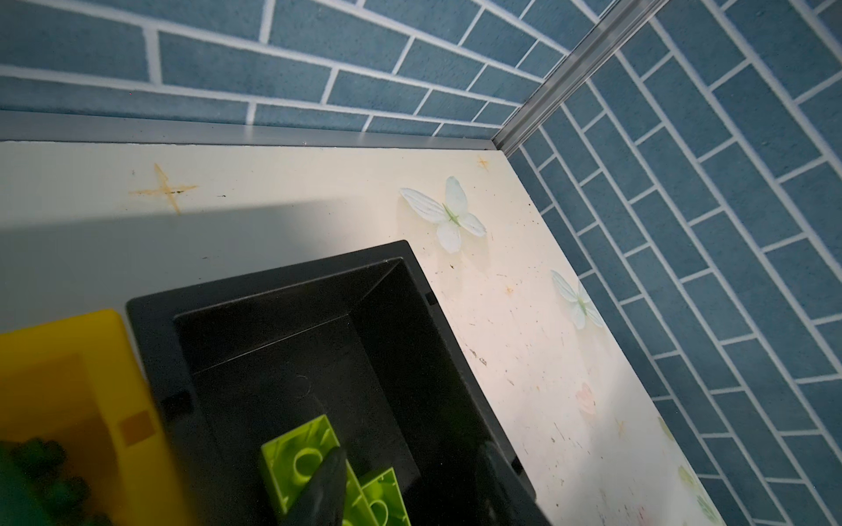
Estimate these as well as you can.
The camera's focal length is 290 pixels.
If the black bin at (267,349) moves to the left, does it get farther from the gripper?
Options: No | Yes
Yes
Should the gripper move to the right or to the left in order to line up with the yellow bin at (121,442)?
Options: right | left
left
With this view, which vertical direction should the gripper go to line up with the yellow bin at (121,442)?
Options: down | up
up
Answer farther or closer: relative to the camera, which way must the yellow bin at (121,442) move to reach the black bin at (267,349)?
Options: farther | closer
farther
